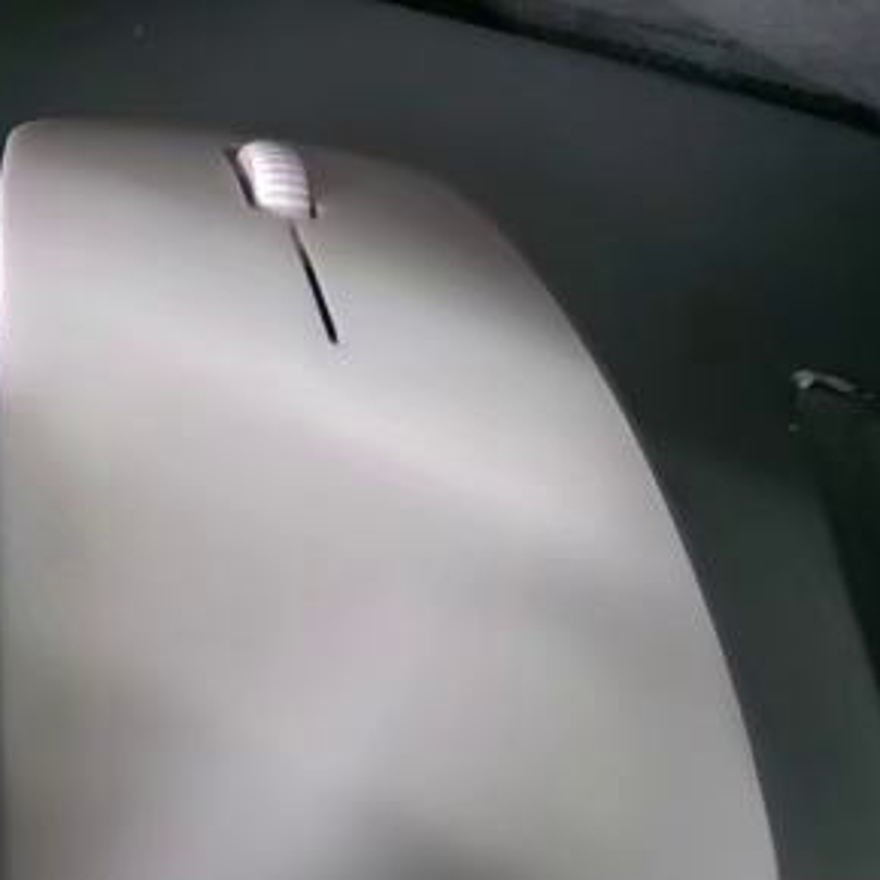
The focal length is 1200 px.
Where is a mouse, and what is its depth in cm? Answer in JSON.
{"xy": [374, 741], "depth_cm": 8.0}
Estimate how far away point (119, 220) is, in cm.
11.5
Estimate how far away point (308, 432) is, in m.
0.10
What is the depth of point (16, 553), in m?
0.09
